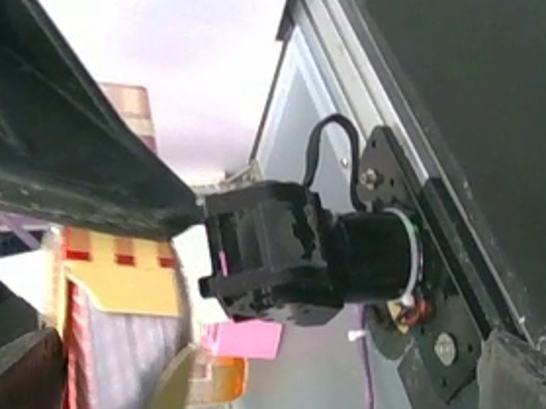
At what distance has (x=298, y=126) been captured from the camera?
73.9 cm

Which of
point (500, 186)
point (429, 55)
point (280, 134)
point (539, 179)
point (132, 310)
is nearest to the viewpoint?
point (132, 310)

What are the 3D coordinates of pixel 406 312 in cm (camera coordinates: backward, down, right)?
(-52.6, 7.4, 9.2)

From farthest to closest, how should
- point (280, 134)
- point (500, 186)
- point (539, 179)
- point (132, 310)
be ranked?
1. point (280, 134)
2. point (500, 186)
3. point (539, 179)
4. point (132, 310)

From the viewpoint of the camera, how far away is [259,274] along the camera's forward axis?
44.9 cm

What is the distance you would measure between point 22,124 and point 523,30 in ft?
1.066

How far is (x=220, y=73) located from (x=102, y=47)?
0.121m

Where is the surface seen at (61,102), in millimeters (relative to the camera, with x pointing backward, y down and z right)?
(-174, -23, -47)

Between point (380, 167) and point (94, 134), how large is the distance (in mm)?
418

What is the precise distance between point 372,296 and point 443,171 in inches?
3.68

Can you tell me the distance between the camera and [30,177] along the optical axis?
14.9 cm

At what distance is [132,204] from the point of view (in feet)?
0.495

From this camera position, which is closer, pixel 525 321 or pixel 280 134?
pixel 525 321

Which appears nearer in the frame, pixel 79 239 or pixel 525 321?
pixel 79 239

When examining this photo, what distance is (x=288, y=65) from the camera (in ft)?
2.484

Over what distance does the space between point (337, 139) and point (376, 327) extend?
0.164m

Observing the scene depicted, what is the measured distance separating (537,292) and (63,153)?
1.043 ft

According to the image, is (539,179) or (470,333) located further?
(470,333)

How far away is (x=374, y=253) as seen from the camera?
1.618ft

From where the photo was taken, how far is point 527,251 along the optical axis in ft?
1.369

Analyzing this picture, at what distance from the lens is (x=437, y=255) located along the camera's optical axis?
0.494 metres

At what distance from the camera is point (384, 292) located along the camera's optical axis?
0.507 m

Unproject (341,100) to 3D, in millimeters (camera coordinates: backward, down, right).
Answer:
(-644, -85, 57)
